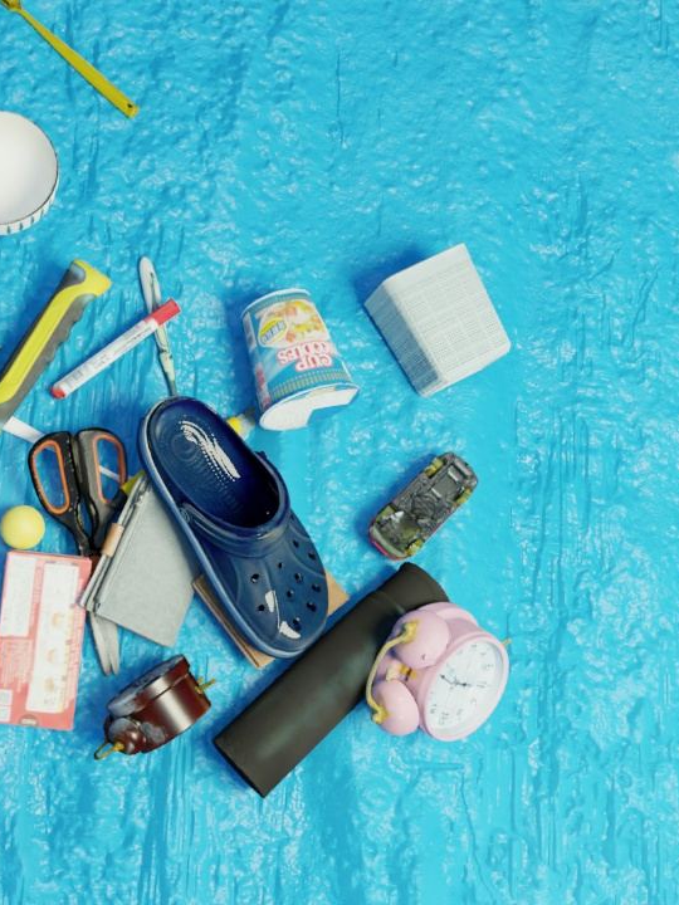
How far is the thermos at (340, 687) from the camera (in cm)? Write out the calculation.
Opposite edges: (236, 770), (431, 576)
True size across the view ≈ 24.6 cm
Apparent size = √((431 - 236)² + (770 - 576)²) = 275 px
Focal length ≈ 1150 px
Depth = focal length × true size / apparent size = 1150 × 24.6 / 275 = 102.9 cm
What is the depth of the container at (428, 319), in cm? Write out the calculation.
Opposite edges: (410, 266), (466, 377)
True size across the view ≈ 11.9 cm
Apparent size = √((466 - 410)² + (377 - 266)²) = 124 px
Depth = focal length × true size / apparent size = 1150 × 11.9 / 124 = 110.4 cm
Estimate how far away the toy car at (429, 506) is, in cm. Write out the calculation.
Opposite edges: (379, 551), (467, 463)
True size across the view ≈ 11.6 cm
Apparent size = √((467 - 379)² + (551 - 463)²) = 124 px
Depth = focal length × true size / apparent size = 1150 × 11.6 / 124 = 107.6 cm
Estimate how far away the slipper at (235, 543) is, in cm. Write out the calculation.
Opposite edges: (167, 397), (308, 646)
True size across the view ≈ 24.8 cm
Apparent size = √((308 - 167)² + (646 - 397)²) = 286 px
Depth = focal length × true size / apparent size = 1150 × 24.8 / 286 = 99.7 cm
